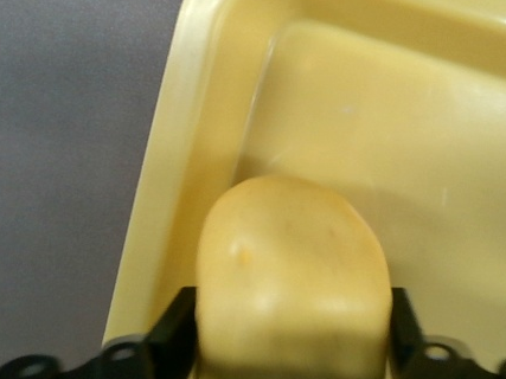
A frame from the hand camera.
- Tell me how much farther the gripper must advance to line up with the tray @ column 504, row 123. Use millimetres. No need to be exact.
- 14 mm
- Is the tray @ column 504, row 123 right of the gripper or left of it?
- right
- How far off is the potato @ column 293, row 316 from the hand's fingertips? Use millimetres. No need to be exact.
- 41 mm
